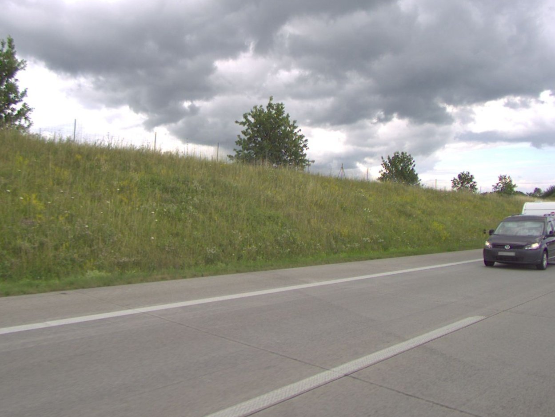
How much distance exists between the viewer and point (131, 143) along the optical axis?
23.5 m

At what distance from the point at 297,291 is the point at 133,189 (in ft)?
40.0

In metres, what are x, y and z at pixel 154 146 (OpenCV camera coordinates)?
(-6.98, -3.38, 24.48)

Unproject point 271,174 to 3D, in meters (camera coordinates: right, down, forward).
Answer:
(-0.46, -2.19, 29.99)

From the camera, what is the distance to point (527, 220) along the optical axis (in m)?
19.0

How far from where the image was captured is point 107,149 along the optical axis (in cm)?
2219

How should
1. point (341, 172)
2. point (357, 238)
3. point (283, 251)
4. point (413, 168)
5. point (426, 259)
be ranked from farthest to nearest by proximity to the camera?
point (413, 168) → point (341, 172) → point (357, 238) → point (283, 251) → point (426, 259)

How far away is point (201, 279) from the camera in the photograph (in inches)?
423

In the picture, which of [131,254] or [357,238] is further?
[357,238]

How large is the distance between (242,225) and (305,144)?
20.2 m

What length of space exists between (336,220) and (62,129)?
1605cm

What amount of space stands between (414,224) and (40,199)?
25.2m

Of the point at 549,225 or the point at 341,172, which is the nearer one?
the point at 549,225

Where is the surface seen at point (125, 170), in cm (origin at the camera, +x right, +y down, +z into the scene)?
(-755, -185, 2124)

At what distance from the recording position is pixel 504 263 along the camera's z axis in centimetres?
1658

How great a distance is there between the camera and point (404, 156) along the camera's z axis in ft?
199

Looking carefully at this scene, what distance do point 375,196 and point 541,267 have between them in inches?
844

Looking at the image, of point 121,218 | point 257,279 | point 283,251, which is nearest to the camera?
point 257,279

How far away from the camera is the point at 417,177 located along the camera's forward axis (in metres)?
59.4

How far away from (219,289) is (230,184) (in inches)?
604

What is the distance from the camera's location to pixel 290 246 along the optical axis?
66.2 ft

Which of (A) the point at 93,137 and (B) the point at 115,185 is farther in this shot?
(A) the point at 93,137

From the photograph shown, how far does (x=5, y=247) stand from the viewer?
11662mm
